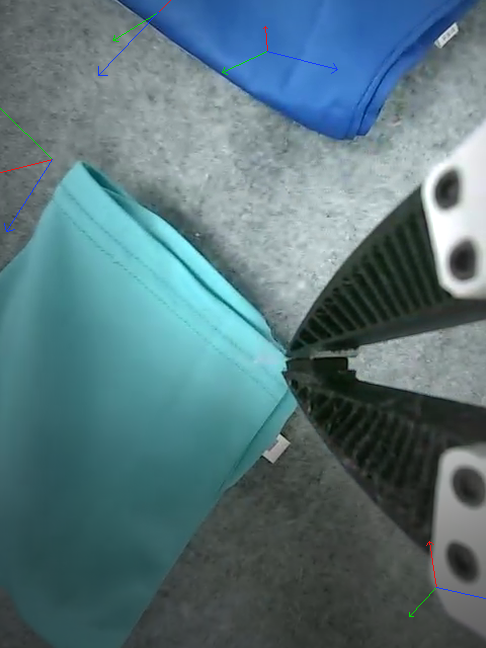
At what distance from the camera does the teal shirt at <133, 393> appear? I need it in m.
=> approximately 0.214 m
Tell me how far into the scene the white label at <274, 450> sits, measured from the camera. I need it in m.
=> approximately 0.236 m
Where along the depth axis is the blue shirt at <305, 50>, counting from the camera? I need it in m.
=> approximately 0.218 m
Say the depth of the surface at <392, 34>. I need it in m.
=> approximately 0.219 m
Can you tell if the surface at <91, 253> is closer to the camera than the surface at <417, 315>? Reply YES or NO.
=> NO
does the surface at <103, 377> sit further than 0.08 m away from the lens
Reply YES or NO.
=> YES
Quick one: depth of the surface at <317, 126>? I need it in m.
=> approximately 0.225 m
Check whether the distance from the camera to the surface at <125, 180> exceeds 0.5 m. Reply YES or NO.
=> NO
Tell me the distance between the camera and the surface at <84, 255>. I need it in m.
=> approximately 0.209 m
